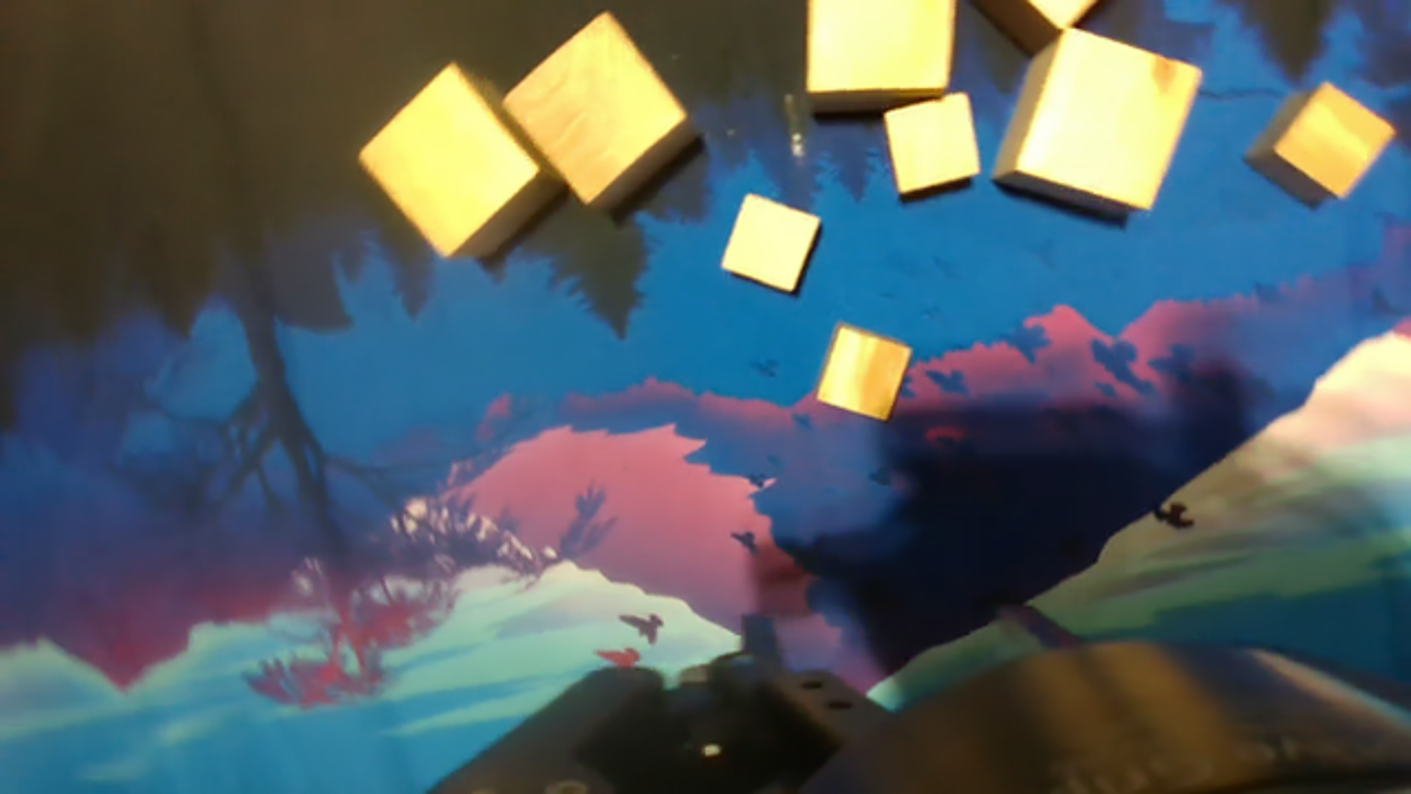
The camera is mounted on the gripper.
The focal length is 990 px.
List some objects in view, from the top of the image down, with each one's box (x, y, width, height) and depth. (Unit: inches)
1. wooden cube: [807, 0, 150, 112]; 13.9 in
2. wooden cube: [505, 13, 192, 197]; 14.3 in
3. wooden cube: [994, 29, 208, 185]; 13.7 in
4. wooden cube: [359, 64, 197, 192]; 14.6 in
5. wooden cube: [1246, 84, 150, 121]; 14.1 in
6. wooden cube: [884, 93, 97, 103]; 14.7 in
7. wooden cube: [723, 194, 97, 99]; 15.1 in
8. wooden cube: [818, 324, 93, 97]; 15.3 in

